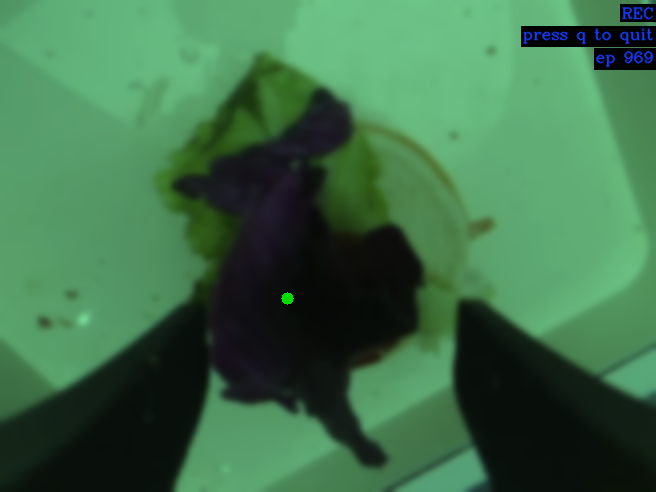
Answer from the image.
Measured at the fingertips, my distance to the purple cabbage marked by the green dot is 1.7 cm.
